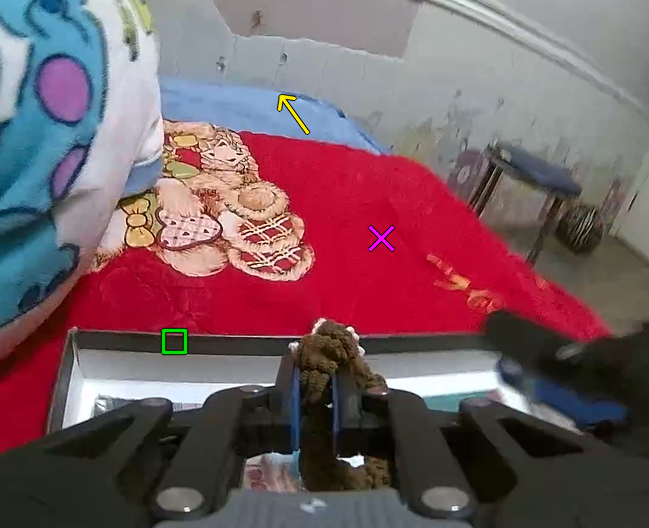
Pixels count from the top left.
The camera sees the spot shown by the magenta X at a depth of 45 cm.
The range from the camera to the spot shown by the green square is 23 cm.
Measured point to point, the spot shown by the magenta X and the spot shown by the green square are 27 cm apart.
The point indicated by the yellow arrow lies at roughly 80 cm from the camera.
